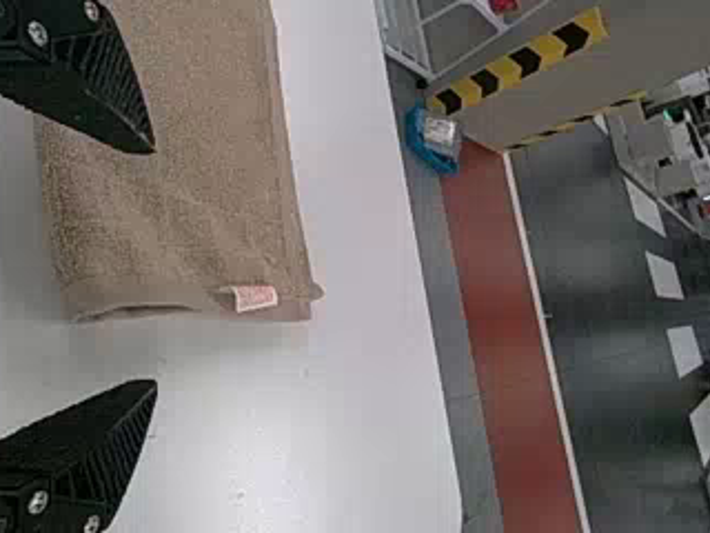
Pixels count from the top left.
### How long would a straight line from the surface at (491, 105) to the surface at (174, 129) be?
About 229.8 cm.

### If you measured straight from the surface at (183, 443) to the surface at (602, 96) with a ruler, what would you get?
About 266.3 cm.

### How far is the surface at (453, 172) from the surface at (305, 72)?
About 191.6 cm.

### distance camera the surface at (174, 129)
About 27.8 cm.

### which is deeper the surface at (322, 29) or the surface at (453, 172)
The surface at (453, 172).

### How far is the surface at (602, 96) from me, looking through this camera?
About 237.9 cm.

